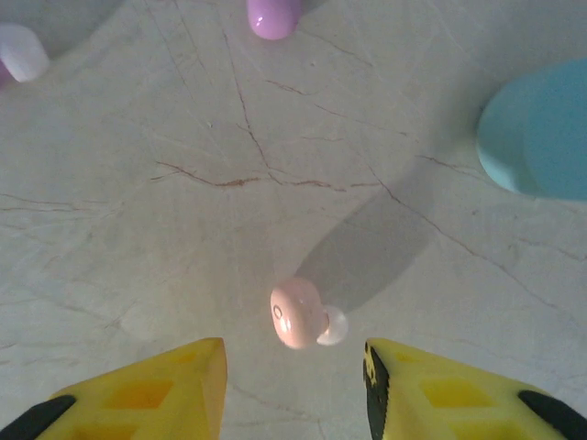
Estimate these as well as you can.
- How is the pink earbud positioned relative to the gripper's fingertips? Answer with x, y, z in cm, where the camera axes are x right, y down, z forward.
= (0.1, -0.7, 1.7)
